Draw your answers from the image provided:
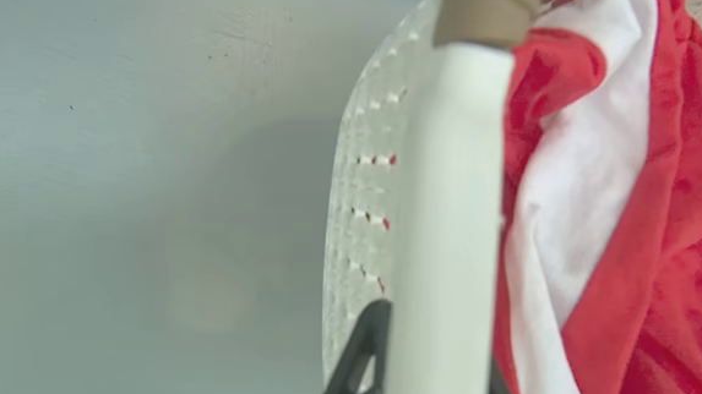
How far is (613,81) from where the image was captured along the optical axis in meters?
0.138

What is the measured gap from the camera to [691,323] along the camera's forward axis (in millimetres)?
140

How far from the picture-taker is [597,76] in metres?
0.133

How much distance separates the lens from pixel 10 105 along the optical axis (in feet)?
1.274

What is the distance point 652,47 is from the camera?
0.143 meters

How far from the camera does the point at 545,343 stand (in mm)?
125

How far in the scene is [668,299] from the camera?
13.9 cm

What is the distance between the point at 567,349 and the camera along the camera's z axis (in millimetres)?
129
